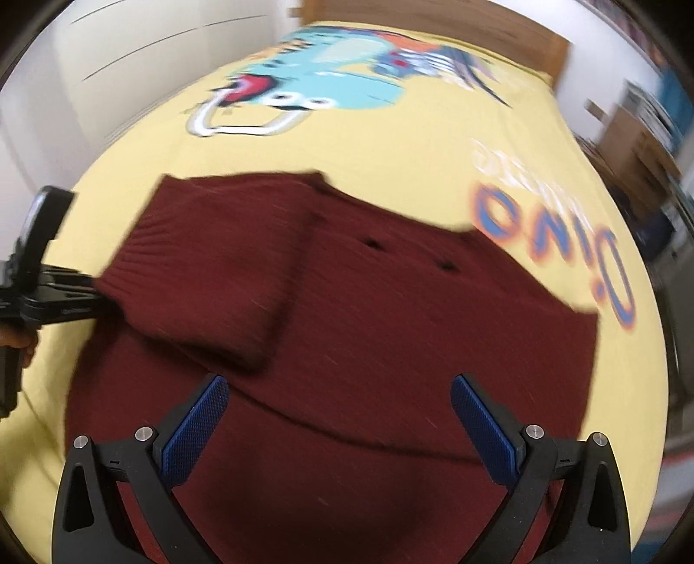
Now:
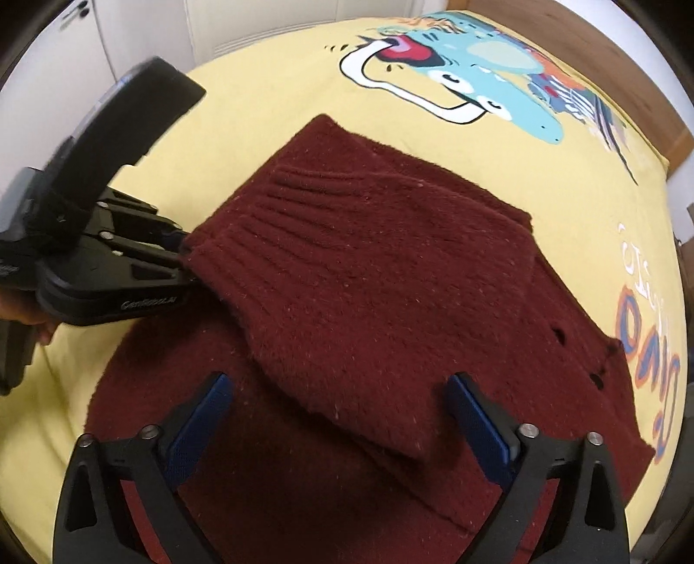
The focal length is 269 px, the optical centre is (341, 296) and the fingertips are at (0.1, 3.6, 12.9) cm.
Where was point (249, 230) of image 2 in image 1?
[124, 260]
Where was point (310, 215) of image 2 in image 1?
[155, 239]
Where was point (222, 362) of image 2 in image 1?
[135, 351]
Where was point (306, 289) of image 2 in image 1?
[156, 279]
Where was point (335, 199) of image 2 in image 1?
[166, 223]
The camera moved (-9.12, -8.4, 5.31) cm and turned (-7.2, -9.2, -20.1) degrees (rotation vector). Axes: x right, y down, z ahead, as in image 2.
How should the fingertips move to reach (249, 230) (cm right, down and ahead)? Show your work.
In image 1: (124, 260)
Lens distortion: too large to triangulate
Depth: about 14.7 cm
Right of the camera: about -5.4 cm
Down from the camera: about -3.9 cm
From the fingertips = (right, down, depth) - fingertips = (-5.4, -3.9, 14.7) - (0.1, 3.6, 12.9) = (-5.5, -7.5, 1.8) cm
If I closed now, would that point be between the fingertips? no
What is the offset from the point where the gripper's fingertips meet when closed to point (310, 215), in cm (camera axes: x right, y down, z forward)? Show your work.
In image 1: (155, 239)
Lens distortion: too large to triangulate
Depth: about 14.9 cm
Right of the camera: about -1.8 cm
Down from the camera: about -4.7 cm
From the fingertips = (right, down, depth) - fingertips = (-1.8, -4.7, 14.9) - (0.1, 3.6, 12.9) = (-1.9, -8.3, 2.0) cm
If I closed now, would that point be between the fingertips? no
